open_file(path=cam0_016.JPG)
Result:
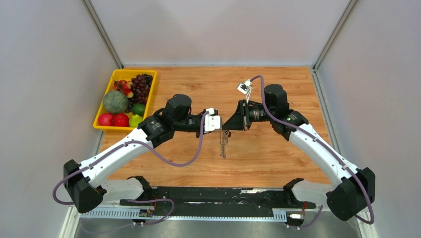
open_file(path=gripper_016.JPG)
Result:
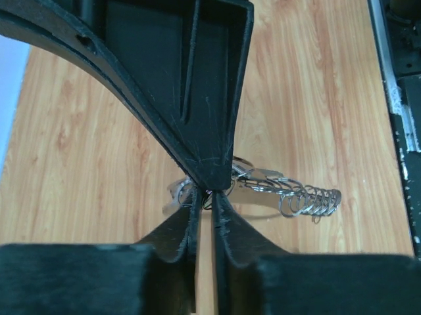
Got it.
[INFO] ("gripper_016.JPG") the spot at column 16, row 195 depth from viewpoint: 21.6 in
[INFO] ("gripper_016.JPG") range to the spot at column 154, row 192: 17.7 in
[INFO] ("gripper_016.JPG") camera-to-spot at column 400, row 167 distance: 13.7 in
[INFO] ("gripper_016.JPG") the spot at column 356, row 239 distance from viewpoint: 13.3 in
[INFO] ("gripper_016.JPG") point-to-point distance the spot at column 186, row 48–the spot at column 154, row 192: 14.1 in
